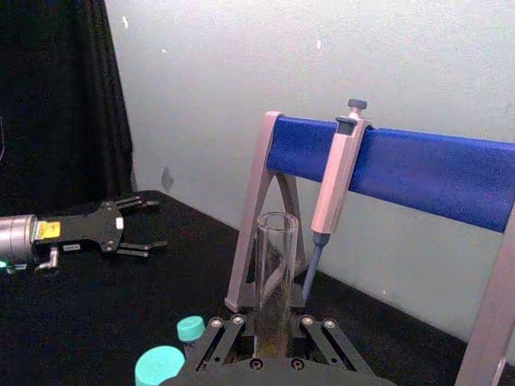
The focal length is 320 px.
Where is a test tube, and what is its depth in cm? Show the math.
Location: (279, 255)
Edges: (255, 284), (291, 285)
Size in pixels = √((291 - 255)² + (285 - 284)²) = 36 px
Physical size ≈ 1.5 cm
Distance = focal length · physical size / size in pixels = 320 · 1.5 / 36 = 13.3 cm
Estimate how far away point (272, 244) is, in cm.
12.7
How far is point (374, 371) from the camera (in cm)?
35.8
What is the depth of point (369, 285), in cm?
48.9
